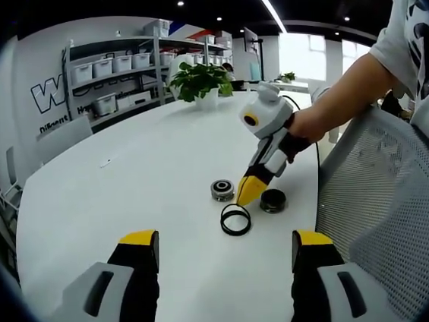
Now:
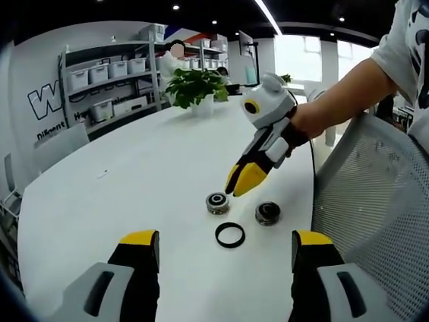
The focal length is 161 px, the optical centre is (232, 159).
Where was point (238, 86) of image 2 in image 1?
[243, 82]
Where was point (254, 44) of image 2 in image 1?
[259, 41]
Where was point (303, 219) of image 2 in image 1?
[308, 206]
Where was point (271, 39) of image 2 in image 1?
[276, 37]
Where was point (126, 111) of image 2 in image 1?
[130, 105]
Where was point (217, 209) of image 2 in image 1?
[222, 196]
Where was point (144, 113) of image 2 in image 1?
[148, 107]
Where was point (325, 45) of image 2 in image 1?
[330, 45]
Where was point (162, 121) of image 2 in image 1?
[167, 114]
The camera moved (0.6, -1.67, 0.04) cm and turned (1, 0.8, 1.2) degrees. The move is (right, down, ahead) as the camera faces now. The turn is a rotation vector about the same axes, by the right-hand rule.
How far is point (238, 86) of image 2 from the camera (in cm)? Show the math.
Same point in image 1: (243, 82)
Lens distortion: too large to triangulate
Estimated depth ≈ 192.9 cm
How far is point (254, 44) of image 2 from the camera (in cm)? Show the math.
Same point in image 1: (259, 41)
Lens distortion: too large to triangulate
Estimated depth ≈ 179.7 cm
